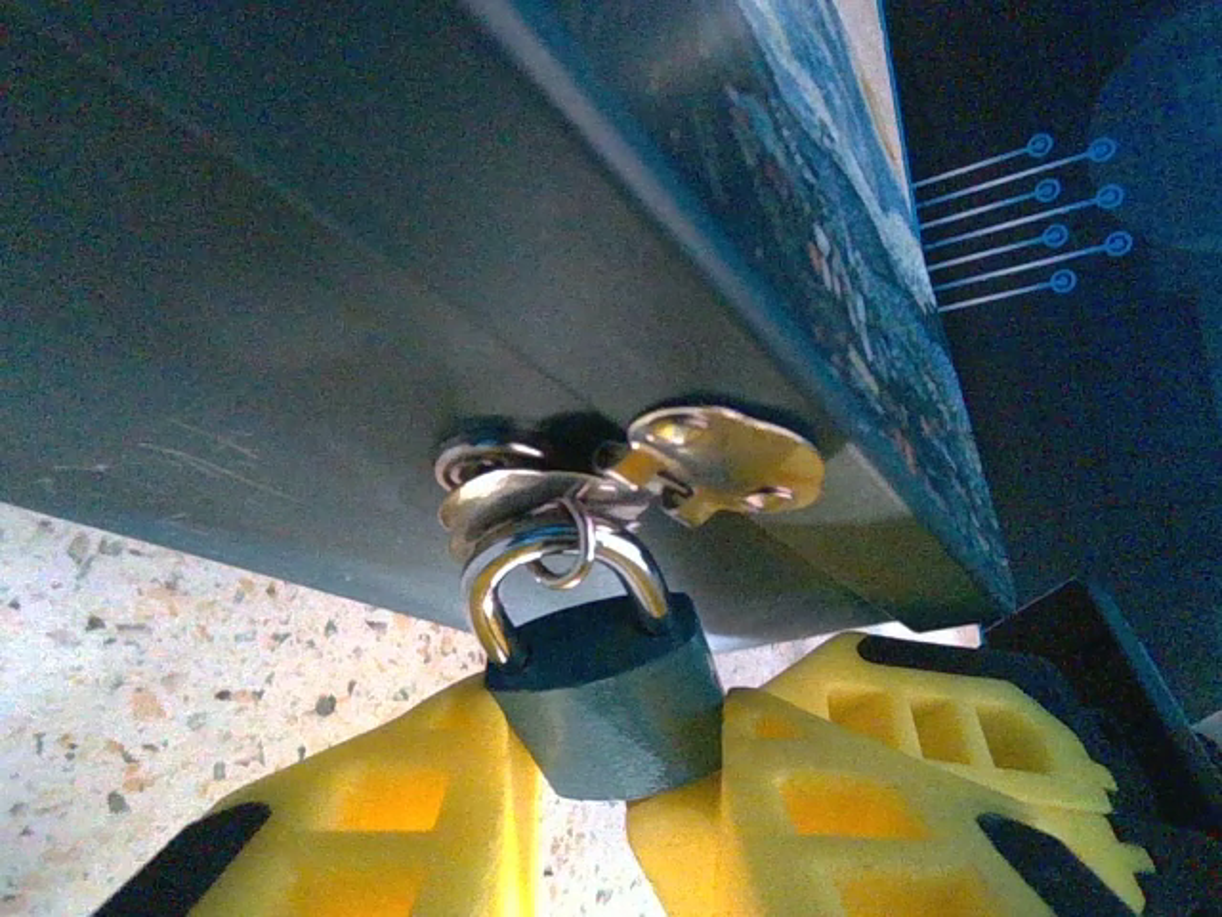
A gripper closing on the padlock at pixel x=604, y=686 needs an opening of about 2.4cm.
